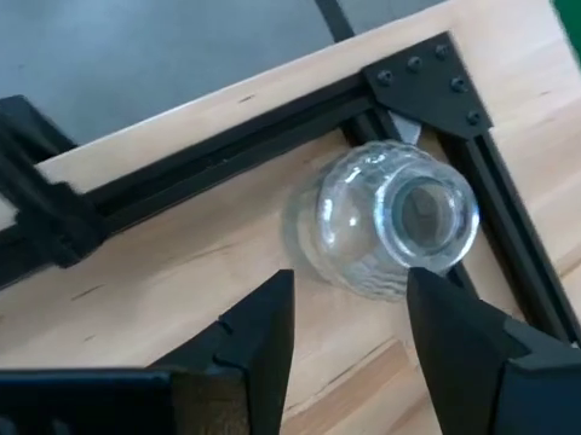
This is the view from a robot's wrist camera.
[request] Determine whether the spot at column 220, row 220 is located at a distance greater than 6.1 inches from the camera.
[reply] yes
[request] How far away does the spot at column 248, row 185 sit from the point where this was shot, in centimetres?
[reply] 20.9 centimetres
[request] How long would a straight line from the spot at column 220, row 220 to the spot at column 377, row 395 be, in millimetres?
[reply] 130 millimetres
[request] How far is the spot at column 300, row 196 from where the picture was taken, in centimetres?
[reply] 21.5 centimetres
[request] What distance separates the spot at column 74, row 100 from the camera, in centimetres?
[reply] 99.5 centimetres
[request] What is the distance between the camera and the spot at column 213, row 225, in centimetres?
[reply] 20.3 centimetres
